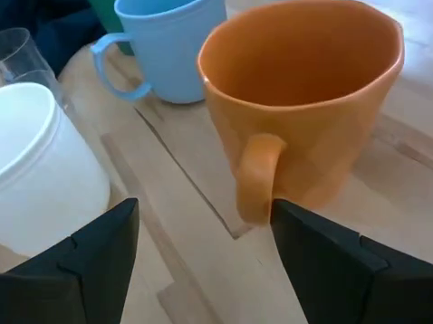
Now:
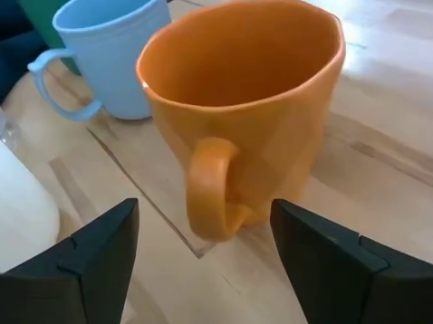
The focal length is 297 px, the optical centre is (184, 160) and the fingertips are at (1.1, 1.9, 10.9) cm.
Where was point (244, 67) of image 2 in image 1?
[297, 65]
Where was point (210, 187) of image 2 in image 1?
[260, 180]
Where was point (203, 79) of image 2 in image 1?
[257, 73]
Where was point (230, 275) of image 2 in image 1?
[263, 257]
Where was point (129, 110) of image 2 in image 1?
[179, 96]
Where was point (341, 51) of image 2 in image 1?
[400, 60]
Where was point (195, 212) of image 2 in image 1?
[244, 200]
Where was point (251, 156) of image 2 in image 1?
[297, 151]
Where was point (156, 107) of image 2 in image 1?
[214, 100]
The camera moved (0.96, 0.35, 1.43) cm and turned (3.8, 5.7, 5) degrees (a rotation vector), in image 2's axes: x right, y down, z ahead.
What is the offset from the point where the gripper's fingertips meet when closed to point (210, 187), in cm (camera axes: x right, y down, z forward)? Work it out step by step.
In image 1: (260, 180)
Lens distortion: small
With the camera's turn undone = (260, 180) rotated by (-3.8, -5.7, -5) degrees = (232, 194)
Parallax in x = 232 - 210 = 22 px
Pixels from centre = 232 - 184 = 48 px
Depth = (focal length * move right - pixels from centre * move ahead) / parallax = (297 * 0.96 - 48 * 1.43) / 22 = (285.12 - 68.64) / 22 = 216.48 / 22 = 9.8 cm
Right of the camera = (x - centre x) * depth / focal length = (210 - 184) * 9.8 / 297 = 0.9 cm
Down from the camera = (y - centre y) * depth / focal length = (187 - 160) * 9.8 / 297 = 0.9 cm
Offset = (right, down, depth) - fingertips = (0.9, 0.9, 9.8) - (1.1, 1.9, 10.9) = (-0.2, -1.0, -1.1) cm
Between the fingers? maybe
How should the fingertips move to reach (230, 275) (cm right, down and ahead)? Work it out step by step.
In image 1: (263, 257)
Lens distortion: small
With the camera's turn undone = (263, 257) rotated by (-3.8, -5.7, -5) degrees = (242, 271)
Parallax in x = 242 - 230 = 12 px
Pixels from centre = 242 - 184 = 58 px
Depth = (focal length * move right - pixels from centre * move ahead) / parallax = (297 * 0.96 - 58 * 1.43) / 12 = (285.12 - 82.94) / 12 = 202.18 / 12 = 16.8 cm
Right of the camera = (x - centre x) * depth / focal length = (230 - 184) * 16.8 / 297 = 2.6 cm
Down from the camera = (y - centre y) * depth / focal length = (275 - 160) * 16.8 / 297 = 6.5 cm
Offset = (right, down, depth) - fingertips = (2.6, 6.5, 16.8) - (1.1, 1.9, 10.9) = (1.5, 4.6, 5.9) cm
Between the fingers? no
